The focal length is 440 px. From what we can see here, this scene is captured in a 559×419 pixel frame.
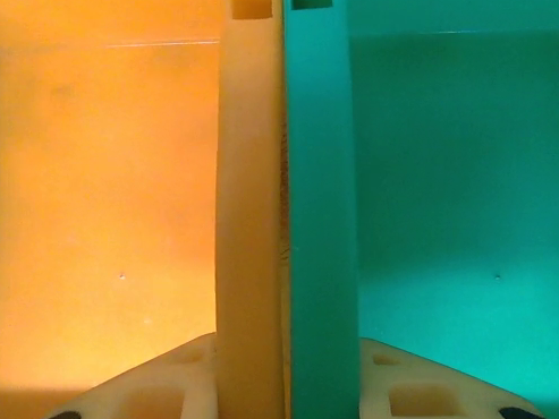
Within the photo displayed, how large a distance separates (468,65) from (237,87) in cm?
9.9

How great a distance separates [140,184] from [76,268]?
36 mm

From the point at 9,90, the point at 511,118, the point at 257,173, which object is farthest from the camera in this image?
the point at 9,90

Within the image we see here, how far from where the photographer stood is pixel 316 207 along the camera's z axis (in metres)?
0.061

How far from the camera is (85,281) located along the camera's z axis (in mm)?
150

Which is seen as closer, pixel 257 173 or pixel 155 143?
pixel 257 173

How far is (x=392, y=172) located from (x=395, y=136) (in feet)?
0.037

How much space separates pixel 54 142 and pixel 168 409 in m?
0.119

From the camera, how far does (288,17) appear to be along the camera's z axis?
0.063 meters

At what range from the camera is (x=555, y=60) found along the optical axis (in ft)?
0.433

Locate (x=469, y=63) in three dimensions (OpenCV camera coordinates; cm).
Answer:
(5.9, -4.5, 13.4)

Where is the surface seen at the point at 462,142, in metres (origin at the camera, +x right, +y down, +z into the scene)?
(0.056, -0.021, 0.135)

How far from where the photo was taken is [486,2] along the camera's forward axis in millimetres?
120

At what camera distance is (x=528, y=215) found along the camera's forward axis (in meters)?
0.134

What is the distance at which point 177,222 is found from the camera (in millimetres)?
148

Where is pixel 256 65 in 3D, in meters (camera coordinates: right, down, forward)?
(-0.003, -0.022, 0.065)

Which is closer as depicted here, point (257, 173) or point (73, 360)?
point (257, 173)

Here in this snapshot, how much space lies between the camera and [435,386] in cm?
6.7

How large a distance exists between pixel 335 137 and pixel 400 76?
0.286 feet

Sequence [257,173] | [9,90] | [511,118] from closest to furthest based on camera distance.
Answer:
[257,173], [511,118], [9,90]

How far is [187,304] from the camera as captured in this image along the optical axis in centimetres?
14.6
